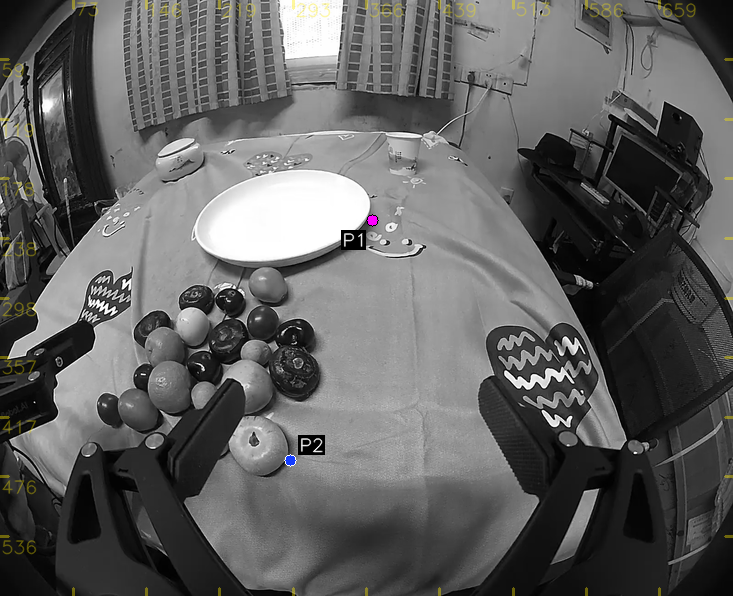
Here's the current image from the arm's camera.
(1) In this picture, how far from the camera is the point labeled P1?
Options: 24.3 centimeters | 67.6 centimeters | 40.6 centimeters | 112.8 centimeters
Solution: 40.6 centimeters
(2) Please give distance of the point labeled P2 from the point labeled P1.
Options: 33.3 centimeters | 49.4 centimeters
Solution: 33.3 centimeters
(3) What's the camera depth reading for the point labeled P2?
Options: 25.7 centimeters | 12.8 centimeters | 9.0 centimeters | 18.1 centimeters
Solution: 18.1 centimeters
